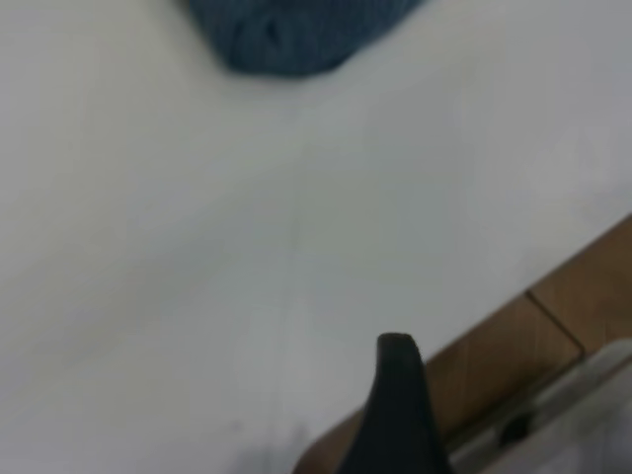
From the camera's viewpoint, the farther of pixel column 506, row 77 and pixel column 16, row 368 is pixel column 506, row 77.
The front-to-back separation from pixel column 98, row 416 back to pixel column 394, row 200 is 6.1 centimetres.
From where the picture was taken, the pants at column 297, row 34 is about 44.3 centimetres away.
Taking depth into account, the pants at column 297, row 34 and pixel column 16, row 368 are 29.9 centimetres apart.
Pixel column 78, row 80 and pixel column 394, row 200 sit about 25.1 centimetres from each other.
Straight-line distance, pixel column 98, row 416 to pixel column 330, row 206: 21.2 centimetres.
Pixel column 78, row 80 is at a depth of 45.3 centimetres.
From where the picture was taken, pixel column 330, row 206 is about 44.9 centimetres away.
